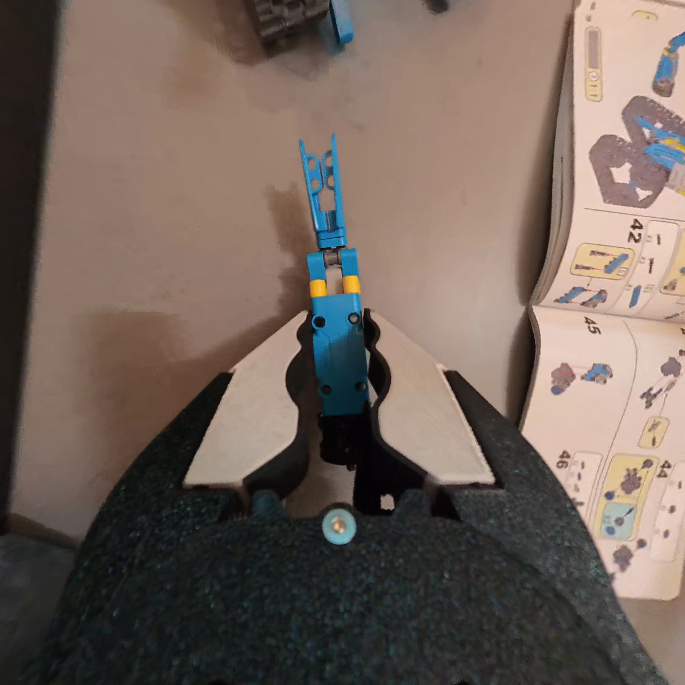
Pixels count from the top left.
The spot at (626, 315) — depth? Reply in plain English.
From the look of it, the spot at (626, 315) is 17.6 cm from the camera.
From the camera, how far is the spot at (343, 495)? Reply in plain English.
The camera is separated from the spot at (343, 495) by 18.1 cm.
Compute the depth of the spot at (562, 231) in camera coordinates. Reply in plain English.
From the look of it, the spot at (562, 231) is 16.2 cm from the camera.
